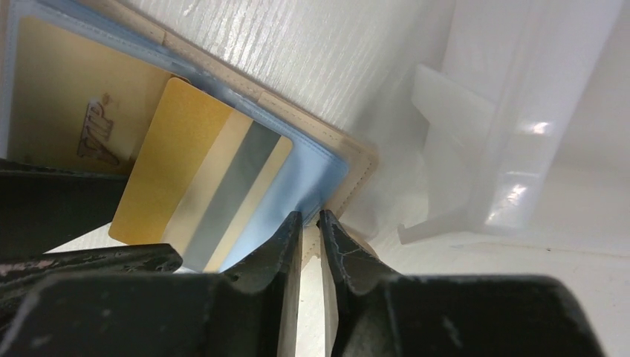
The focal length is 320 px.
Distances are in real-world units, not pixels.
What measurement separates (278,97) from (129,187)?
0.252 ft

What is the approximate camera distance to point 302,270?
17.2 cm

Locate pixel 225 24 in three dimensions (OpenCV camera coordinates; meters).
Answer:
(-0.034, -0.060, 0.123)

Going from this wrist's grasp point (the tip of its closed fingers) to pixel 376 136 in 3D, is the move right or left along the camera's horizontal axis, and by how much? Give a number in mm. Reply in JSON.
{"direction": "right", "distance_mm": 28}

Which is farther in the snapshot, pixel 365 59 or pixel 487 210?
pixel 365 59

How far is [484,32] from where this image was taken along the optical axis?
0.116 m

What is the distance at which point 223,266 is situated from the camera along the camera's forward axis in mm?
161

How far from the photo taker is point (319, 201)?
14.9cm

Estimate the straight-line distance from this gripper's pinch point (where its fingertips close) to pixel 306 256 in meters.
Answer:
0.028

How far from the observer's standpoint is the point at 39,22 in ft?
0.381

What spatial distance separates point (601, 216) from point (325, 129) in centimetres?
12.8

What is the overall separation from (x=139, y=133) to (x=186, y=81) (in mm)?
32

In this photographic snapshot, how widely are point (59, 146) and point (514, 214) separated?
0.542 feet

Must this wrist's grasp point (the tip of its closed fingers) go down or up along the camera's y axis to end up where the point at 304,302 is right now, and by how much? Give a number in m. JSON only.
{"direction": "down", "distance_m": 0.053}

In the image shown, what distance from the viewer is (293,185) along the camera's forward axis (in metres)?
0.144

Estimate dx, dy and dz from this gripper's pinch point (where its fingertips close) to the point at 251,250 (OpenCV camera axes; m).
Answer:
(-0.029, 0.018, 0.008)

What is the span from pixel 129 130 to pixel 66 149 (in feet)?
0.095

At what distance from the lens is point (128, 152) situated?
0.139 meters

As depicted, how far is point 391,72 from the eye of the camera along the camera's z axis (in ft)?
0.412

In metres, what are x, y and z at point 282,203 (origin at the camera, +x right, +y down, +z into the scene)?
(-0.014, 0.011, 0.148)

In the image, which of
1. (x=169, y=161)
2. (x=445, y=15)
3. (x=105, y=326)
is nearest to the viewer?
(x=105, y=326)

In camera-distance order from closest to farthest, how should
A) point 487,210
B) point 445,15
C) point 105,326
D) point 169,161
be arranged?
point 105,326
point 487,210
point 445,15
point 169,161

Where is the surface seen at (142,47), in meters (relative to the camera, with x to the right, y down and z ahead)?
(-0.066, -0.050, 0.122)

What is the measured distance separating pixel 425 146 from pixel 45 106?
0.156 meters

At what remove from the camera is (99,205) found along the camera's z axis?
142 millimetres

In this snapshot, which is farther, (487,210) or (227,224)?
(227,224)

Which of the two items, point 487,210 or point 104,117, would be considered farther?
point 104,117
